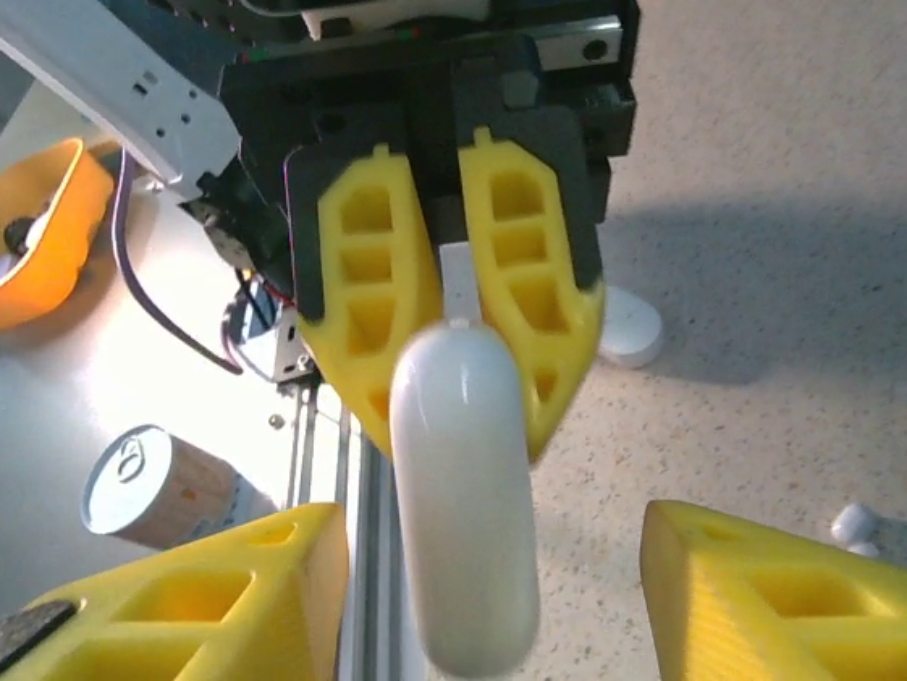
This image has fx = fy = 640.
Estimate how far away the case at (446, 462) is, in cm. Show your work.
Physical span ≈ 2.1 cm
Endpoints: (395, 467), (525, 455)
Span in the image = √((525 − 395)² + (467 − 455)²) = 131 px
Depth = focal length × physical span ÷ span in the image = 640 × 2.1 ÷ 131 = 10.3 cm
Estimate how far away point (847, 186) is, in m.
0.412
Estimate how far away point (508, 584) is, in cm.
9.7
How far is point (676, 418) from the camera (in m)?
0.368
